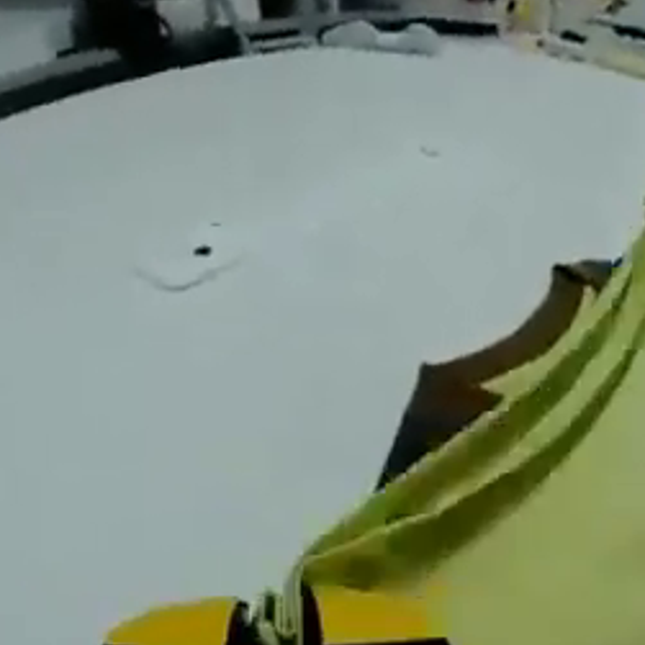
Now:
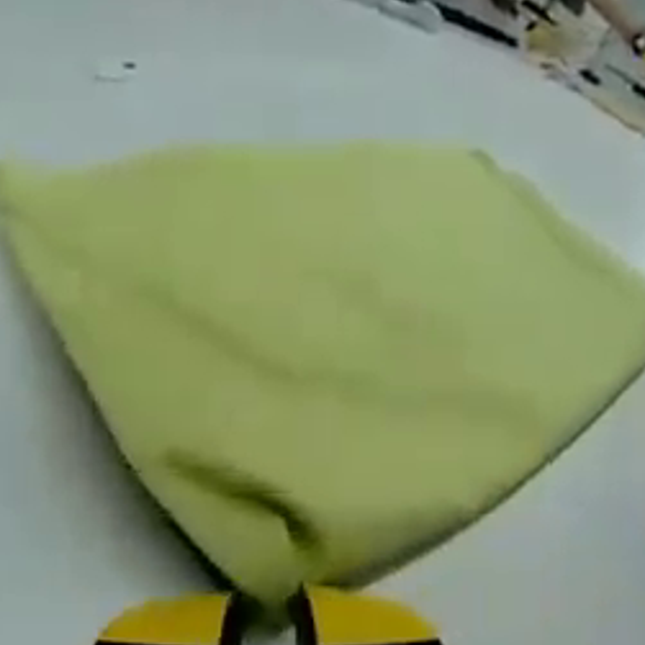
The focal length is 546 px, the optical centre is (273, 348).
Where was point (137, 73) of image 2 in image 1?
[211, 257]
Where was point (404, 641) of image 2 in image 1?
on the gripper
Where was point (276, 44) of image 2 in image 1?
[328, 142]
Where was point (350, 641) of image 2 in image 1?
on the gripper
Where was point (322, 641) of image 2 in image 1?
on the gripper
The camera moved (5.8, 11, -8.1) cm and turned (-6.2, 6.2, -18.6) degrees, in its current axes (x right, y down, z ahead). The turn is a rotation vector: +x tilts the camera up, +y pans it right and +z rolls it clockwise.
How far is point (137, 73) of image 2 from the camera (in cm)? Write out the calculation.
In image 1: (211, 257)
Lens distortion: too large to triangulate
Estimated depth: about 35.3 cm
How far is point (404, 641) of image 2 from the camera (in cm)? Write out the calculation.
In image 1: it moves with the camera, so can't triangulate
Estimated depth: about 8.5 cm
